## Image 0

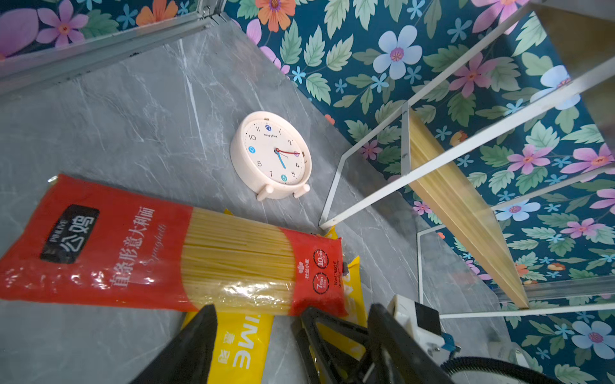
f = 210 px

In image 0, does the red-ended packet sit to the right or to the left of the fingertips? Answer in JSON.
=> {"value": "left"}
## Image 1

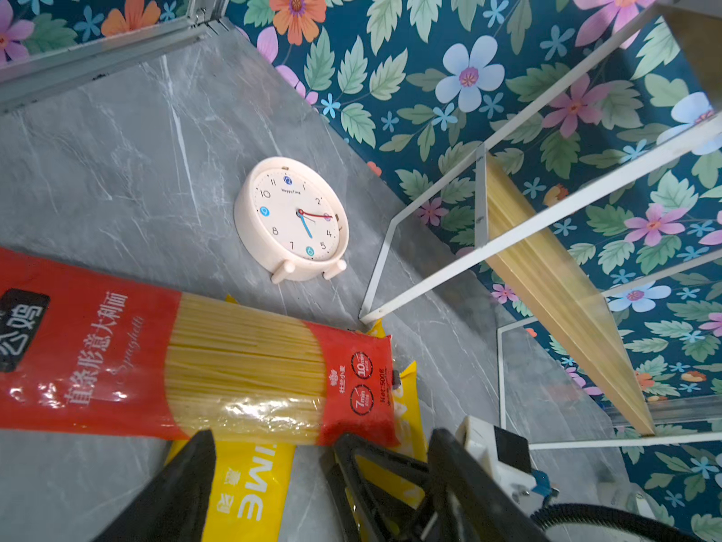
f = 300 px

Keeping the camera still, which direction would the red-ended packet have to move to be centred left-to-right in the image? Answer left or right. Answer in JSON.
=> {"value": "right"}
